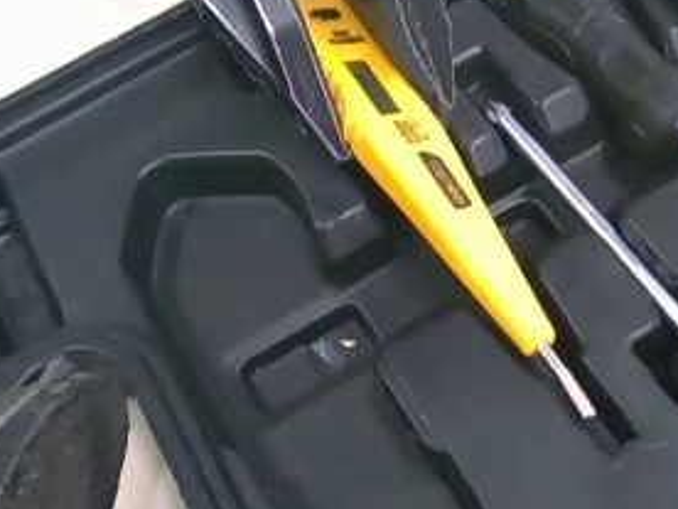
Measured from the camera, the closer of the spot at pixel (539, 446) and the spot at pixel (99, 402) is the spot at pixel (99, 402).
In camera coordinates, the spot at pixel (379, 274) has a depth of 204mm.
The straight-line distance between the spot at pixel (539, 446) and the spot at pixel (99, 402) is 94mm.
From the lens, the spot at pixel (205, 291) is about 213mm away.
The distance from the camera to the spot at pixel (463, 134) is 205mm.
